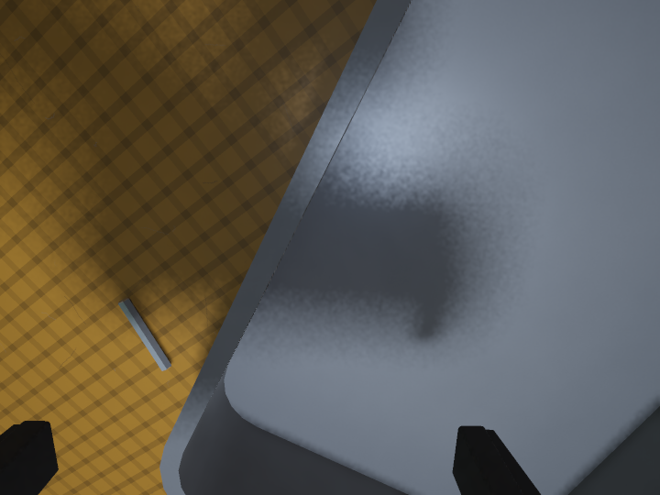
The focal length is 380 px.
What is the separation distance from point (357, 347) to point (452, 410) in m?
0.051

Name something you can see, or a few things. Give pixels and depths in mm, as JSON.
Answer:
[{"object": "tray", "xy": [454, 267], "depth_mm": 144}]

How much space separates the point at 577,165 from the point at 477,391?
97 millimetres

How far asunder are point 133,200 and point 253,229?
0.047 meters

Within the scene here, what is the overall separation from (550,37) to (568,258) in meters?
0.075

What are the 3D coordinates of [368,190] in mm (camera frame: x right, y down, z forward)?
(14, -21, 136)

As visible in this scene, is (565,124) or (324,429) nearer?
(565,124)

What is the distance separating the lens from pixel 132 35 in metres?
0.128

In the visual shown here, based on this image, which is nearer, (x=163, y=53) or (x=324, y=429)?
(x=163, y=53)

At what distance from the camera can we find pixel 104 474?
195mm

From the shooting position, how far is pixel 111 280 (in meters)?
0.158

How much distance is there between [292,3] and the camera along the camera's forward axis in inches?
4.79

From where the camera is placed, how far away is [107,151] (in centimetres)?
14.1

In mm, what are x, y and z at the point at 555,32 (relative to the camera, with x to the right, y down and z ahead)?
(69, -66, 117)

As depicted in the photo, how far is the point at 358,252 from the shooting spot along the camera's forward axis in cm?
14.4

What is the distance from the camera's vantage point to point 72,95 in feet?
0.444

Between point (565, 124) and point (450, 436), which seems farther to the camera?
point (450, 436)

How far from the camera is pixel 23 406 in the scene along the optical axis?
0.604 feet
